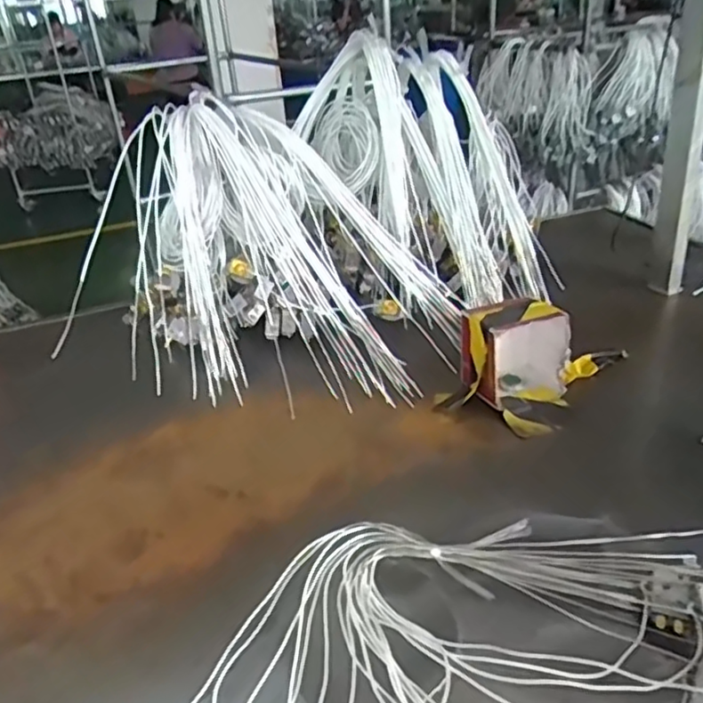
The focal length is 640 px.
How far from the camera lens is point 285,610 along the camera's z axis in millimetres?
563

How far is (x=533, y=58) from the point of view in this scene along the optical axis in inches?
82.30

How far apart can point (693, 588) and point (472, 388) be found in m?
0.364

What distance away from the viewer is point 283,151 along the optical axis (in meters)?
0.923

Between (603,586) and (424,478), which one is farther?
(424,478)

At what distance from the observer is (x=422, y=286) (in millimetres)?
956

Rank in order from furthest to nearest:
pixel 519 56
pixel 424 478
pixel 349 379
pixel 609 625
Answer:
pixel 519 56 > pixel 349 379 > pixel 424 478 > pixel 609 625

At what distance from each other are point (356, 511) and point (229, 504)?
0.148m

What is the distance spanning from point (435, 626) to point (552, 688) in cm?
11.6

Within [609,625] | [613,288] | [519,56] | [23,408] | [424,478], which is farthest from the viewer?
[519,56]

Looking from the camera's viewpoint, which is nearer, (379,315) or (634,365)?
(634,365)

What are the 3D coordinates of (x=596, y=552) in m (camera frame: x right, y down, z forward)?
(0.228, 0.187, 0.592)

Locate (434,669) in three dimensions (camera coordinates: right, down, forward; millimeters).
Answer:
(65, 250, 500)

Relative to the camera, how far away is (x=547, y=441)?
0.778 meters

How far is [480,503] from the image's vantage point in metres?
0.694

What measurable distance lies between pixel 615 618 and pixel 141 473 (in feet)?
1.767

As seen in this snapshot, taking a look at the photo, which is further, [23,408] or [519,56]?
[519,56]

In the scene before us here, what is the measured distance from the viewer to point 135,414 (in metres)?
0.880

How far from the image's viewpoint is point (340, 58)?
1.053m

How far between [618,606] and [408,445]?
0.287 meters

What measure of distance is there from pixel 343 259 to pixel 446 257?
0.189 m

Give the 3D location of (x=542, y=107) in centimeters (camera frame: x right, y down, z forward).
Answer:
(61.0, -78.1, 203.5)

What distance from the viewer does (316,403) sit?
894 millimetres
